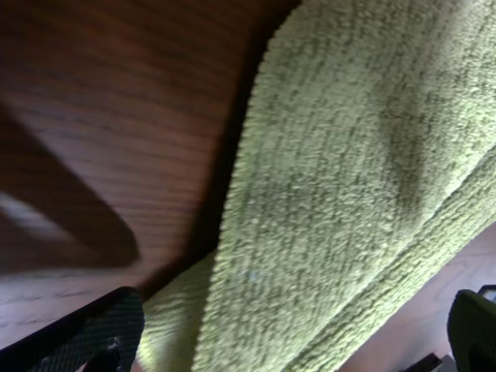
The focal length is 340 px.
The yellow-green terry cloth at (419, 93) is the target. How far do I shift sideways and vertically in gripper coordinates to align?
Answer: Right: 4.1 centimeters, up: 5.2 centimeters.
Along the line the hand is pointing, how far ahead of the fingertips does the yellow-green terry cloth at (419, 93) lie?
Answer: Approximately 3.8 centimeters.
